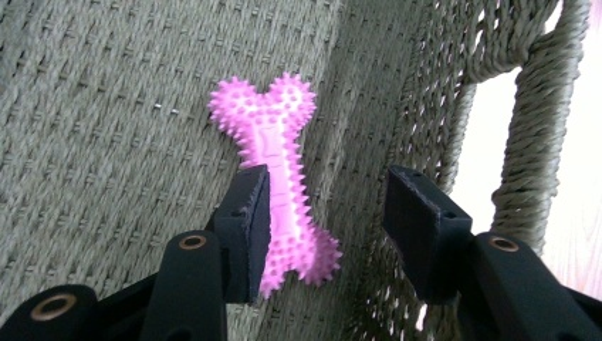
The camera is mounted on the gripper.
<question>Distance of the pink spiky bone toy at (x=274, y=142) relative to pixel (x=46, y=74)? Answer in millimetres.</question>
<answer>134</answer>
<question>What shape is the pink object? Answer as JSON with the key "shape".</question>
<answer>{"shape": "bone"}</answer>
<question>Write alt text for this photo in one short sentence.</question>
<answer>A black gripper reaches toward a spiky pink bone-shaped toy on a grey woven surface.</answer>
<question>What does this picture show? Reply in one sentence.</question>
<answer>It shows a pink bone-shaped toy covered in small spikes, lying on grey woven wicker with the two black fingers of a gripper open around it.</answer>
